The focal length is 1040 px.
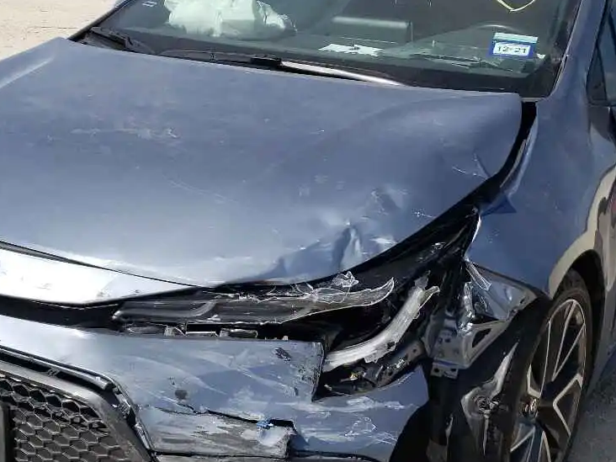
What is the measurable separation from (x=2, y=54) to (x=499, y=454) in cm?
805

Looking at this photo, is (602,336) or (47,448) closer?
(47,448)

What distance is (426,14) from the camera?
3.33m

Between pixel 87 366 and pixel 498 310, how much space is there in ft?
2.98

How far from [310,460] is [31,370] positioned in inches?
23.6

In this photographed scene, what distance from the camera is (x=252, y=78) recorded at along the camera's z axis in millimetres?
2981

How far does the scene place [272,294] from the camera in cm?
215

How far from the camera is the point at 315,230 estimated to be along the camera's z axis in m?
2.24

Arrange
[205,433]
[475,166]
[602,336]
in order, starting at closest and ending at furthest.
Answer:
[205,433] < [475,166] < [602,336]

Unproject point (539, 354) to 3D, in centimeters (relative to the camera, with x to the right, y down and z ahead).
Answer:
(56, 30, 260)

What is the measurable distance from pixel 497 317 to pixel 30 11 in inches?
454

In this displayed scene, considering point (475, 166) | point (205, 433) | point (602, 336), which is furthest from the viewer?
point (602, 336)

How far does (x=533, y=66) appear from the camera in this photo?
2973 mm

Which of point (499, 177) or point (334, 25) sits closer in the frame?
point (499, 177)

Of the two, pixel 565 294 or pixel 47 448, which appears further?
pixel 565 294

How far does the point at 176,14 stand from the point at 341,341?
1.79 meters

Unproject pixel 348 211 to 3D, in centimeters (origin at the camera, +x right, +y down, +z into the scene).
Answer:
(9, -4, 228)

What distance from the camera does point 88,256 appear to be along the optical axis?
2.17 meters

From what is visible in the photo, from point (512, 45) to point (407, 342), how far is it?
1.24 metres

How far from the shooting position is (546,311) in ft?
8.20

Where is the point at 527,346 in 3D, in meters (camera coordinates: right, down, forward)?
(0.50, 0.26, 2.43)

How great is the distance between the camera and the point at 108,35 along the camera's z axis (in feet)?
11.6

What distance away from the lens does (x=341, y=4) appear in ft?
11.3
